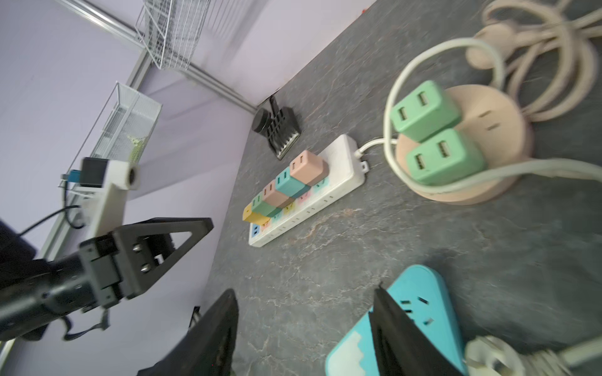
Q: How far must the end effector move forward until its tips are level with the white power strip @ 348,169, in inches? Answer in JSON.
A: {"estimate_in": 8.0}
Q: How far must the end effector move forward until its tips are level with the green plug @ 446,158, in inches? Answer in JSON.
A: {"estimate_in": 3.2}
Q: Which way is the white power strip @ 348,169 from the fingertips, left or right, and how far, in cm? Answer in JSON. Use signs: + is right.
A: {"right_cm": 6.1}
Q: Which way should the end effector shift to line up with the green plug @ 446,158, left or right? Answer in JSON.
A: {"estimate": "right"}
